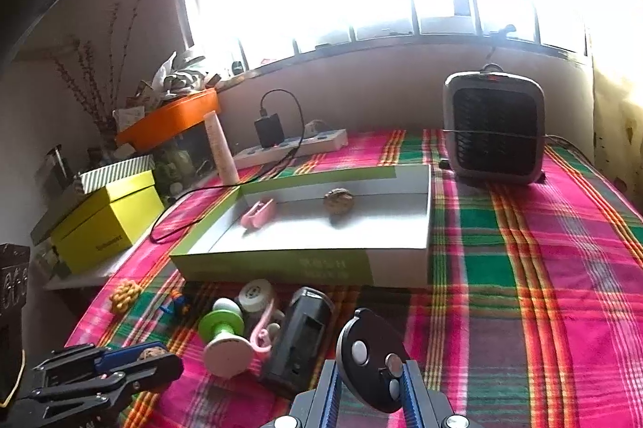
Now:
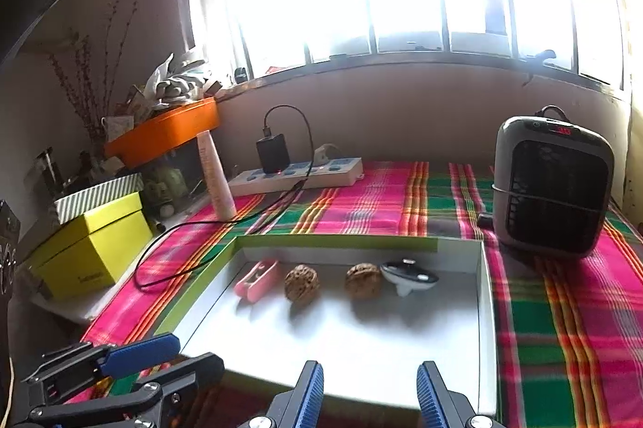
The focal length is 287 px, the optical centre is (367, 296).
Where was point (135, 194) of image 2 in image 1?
[148, 172]
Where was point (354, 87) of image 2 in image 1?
[338, 71]
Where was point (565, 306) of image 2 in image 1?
[509, 211]
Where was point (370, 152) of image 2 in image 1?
[355, 126]
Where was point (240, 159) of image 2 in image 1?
[240, 139]
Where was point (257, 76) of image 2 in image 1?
[252, 68]
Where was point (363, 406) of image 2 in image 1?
[327, 255]
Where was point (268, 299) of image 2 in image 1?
[268, 225]
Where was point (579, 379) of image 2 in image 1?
[519, 256]
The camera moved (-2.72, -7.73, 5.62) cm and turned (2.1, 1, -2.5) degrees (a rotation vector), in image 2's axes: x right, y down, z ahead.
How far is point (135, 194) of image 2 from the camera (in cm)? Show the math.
In image 1: (148, 172)
Lens distortion: too large to triangulate
Depth ≈ 36.8 cm
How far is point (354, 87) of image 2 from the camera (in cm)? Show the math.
In image 1: (338, 71)
Lens distortion: too large to triangulate
Depth ≈ 45.0 cm
